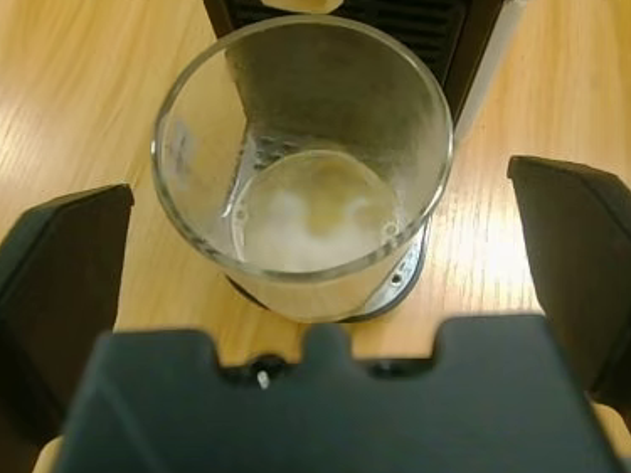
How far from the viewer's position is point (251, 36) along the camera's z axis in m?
0.122

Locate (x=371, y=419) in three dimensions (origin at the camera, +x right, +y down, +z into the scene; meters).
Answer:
(0.005, 0.018, 0.049)

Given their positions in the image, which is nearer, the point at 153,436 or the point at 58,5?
the point at 153,436

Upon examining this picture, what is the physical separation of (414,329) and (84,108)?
0.642 ft

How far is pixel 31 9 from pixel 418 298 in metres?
0.264

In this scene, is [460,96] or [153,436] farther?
[460,96]

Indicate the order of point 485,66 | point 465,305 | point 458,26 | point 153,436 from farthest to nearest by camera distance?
point 465,305 > point 485,66 > point 458,26 > point 153,436

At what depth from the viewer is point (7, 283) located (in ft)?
0.259

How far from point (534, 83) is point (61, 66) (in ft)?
0.802

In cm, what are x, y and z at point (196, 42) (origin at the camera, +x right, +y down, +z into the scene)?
(-6.4, -10.4, 26.5)

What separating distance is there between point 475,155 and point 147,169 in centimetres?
15.7

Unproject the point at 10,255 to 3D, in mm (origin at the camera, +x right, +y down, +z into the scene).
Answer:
(-51, 3, 85)

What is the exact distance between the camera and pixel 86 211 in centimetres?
10.4

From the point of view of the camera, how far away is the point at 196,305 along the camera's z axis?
21.8 centimetres

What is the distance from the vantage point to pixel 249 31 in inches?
4.78

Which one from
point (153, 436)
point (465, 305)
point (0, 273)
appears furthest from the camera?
point (465, 305)

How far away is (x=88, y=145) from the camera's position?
0.814 ft

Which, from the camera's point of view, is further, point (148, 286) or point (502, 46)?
point (148, 286)

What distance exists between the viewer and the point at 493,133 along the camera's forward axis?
235mm

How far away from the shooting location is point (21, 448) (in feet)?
0.277

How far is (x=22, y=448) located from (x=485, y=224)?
0.189 meters

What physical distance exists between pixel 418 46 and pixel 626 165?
0.462ft

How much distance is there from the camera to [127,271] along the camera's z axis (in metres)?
0.226
